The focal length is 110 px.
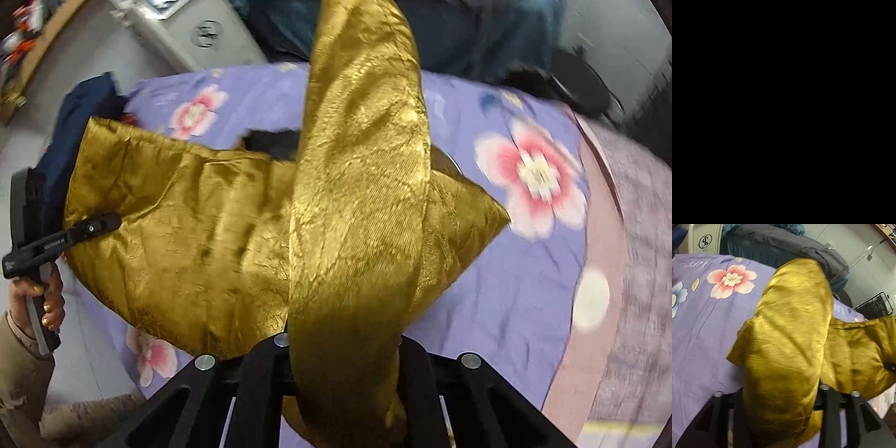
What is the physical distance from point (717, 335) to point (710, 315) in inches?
2.30

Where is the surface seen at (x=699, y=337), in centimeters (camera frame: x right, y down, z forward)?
(-19.3, 0.2, 18.3)

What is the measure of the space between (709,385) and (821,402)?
0.210 meters

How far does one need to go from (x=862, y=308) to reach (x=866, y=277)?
17.79 inches

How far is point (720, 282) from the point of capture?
0.254m

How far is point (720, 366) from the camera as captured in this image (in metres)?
0.184

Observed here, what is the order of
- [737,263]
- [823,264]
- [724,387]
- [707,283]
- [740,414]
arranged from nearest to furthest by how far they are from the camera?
[740,414] < [724,387] < [707,283] < [737,263] < [823,264]

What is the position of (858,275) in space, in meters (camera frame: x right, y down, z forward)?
(0.974, -0.813, 0.966)

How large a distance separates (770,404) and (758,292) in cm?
30.1

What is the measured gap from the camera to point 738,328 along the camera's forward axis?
232 mm

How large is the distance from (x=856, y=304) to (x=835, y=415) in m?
1.738

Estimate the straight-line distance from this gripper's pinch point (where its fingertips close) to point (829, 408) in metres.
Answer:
0.081

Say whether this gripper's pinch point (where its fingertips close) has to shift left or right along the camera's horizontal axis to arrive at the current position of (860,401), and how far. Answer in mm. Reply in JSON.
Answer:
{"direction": "right", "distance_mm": 51}

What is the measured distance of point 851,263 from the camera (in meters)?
0.915

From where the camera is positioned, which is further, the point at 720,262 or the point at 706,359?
the point at 720,262

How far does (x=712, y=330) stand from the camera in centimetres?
20.2

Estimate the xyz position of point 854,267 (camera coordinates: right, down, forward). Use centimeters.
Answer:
(89.7, -90.1, 93.4)

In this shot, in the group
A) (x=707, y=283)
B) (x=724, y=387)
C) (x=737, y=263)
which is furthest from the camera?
(x=737, y=263)

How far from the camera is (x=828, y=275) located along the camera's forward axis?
697mm

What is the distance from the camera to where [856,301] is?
1260 millimetres

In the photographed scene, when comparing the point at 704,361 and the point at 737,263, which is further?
the point at 737,263

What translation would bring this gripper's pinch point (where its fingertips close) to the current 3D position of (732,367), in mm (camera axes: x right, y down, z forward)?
(-111, 26, 66)

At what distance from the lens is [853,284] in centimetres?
111.4

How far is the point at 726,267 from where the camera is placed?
0.282 metres

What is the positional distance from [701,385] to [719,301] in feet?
0.687

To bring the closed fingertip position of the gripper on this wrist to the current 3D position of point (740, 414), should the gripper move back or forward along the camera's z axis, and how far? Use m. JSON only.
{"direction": "back", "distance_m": 0.080}

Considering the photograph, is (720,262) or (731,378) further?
(720,262)
